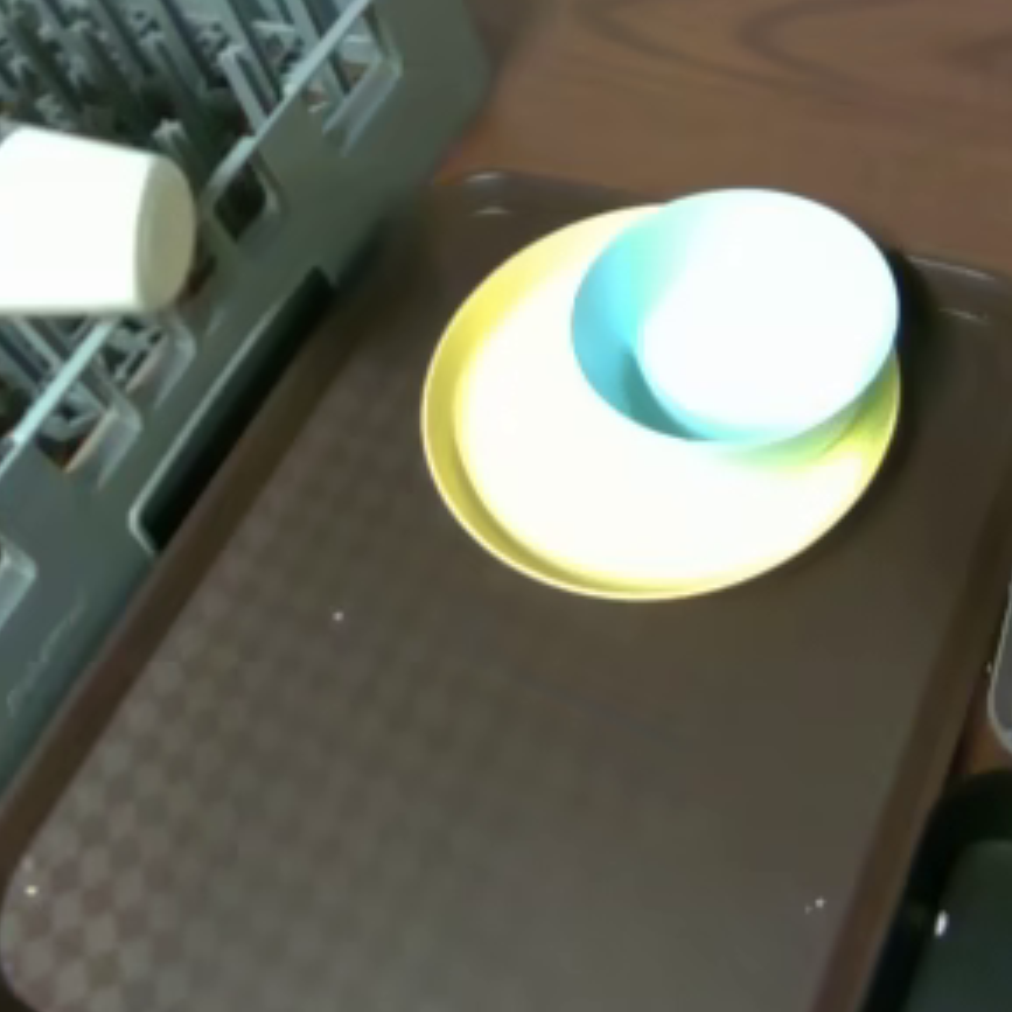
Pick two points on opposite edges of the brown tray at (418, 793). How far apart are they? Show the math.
Actual span ≈ 30.1 cm
Edge pixels: (177, 542), (933, 798)
Apparent span = √((933 − 177)² + (798 − 542)²) = 798 px
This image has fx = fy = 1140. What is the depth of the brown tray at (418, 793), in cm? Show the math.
Depth = focal length × actual span ÷ apparent span = 1140 × 30.1 ÷ 798 = 43.0 cm
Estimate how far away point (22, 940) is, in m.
0.41
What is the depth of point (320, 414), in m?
0.51
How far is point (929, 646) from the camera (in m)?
0.38
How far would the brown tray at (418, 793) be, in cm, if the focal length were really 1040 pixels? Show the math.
Depth = focal length × actual span ÷ apparent span = 1040 × 30.1 ÷ 798 = 39.2 cm
